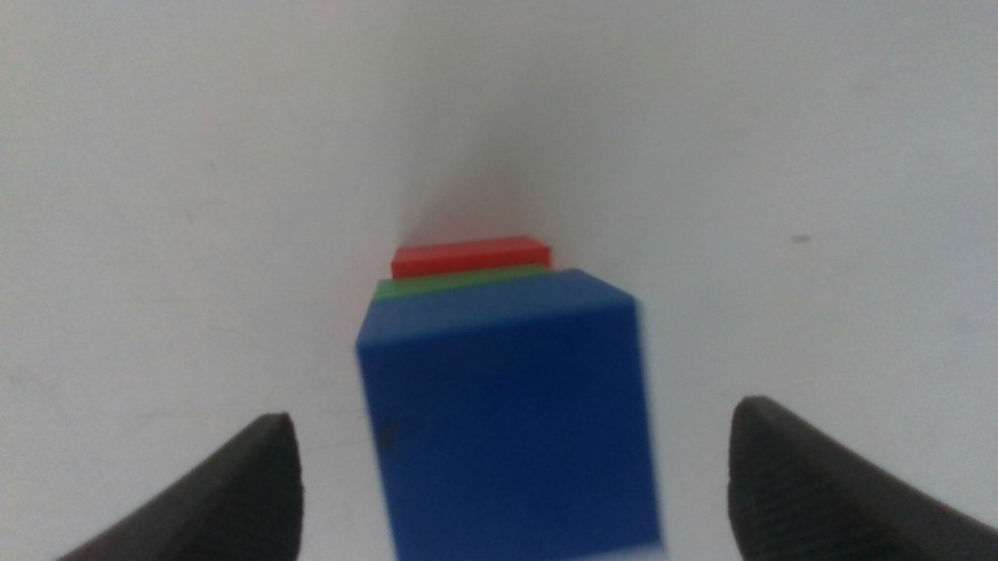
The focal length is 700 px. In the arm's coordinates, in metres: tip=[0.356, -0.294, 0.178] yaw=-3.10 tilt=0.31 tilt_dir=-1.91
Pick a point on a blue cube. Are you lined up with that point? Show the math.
Blue cube: pixel (507, 412)
Where the gripper would land: (500, 391)
Error right in the picture ≈ 0.002 m
Error up in the picture ≈ -0.005 m
Picture right, in the arm's axes = (cos(yaw), sin(yaw)) = (cos(-3.10), sin(-3.10)) = (-0.999, -0.042)
Picture up, in the arm's axes = (-sin(yaw), cos(yaw)) = (0.042, -0.999)
Move = error right · picture right + error up · picture up = 0.002 · (-0.999, -0.042) + (-0.005) · (0.042, -0.999) = (-0.002, 0.005) m
Target = tip + move = (0.356, -0.294) + (-0.002, 0.005) = (0.354, -0.289) m
Length of the move = √((-0.002)² + 0.005²) = 0.005 m
Lined up (within 0.02 m)? 0.005 < 0.02, so yes
